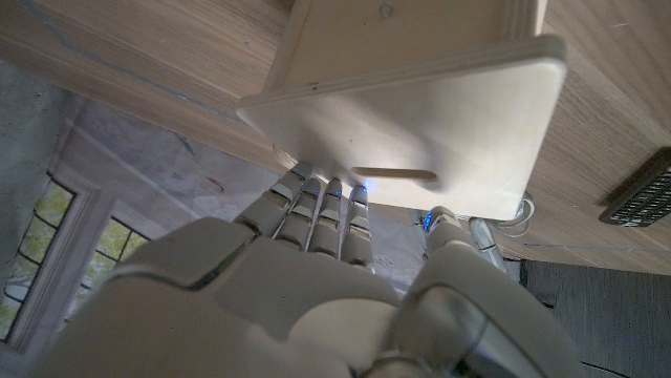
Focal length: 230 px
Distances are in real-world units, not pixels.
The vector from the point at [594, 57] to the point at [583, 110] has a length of 74 mm.
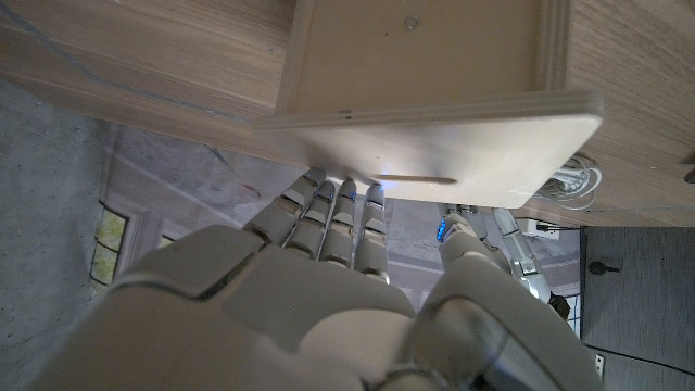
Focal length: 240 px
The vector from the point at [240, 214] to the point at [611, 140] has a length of 807 mm.
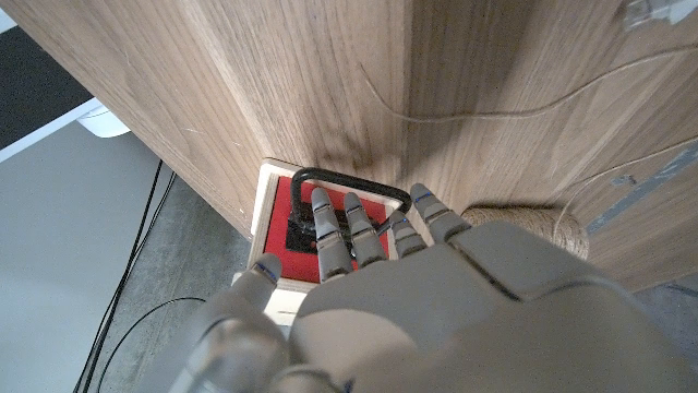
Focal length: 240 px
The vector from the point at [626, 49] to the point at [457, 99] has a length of 92 mm.
